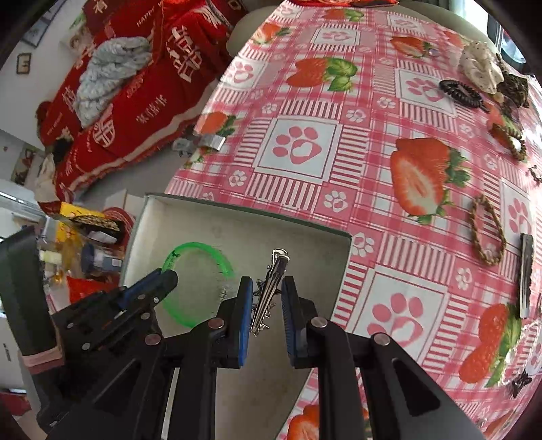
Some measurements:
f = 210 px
Input: From this vantage point, how far off is point (305, 394), in centimeters?
Output: 13.2 cm
Input: Tell me how far into the scene point (230, 82) sits, measured from the camera. Answer in centimeters.
Output: 23.7 cm
Input: quick q: point (197, 124) farther from cam than point (354, 343)? (Y/N)
Output: Y
Input: Please tell me whether point (410, 276) or point (113, 217) is farther from the camera.
Output: point (113, 217)
Input: Please report the distance between the lens and point (404, 315). Answer in centimeters.
Output: 12.0 cm
Input: distance point (305, 394) and point (197, 124)
Answer in centimeters.
Output: 31.6 cm
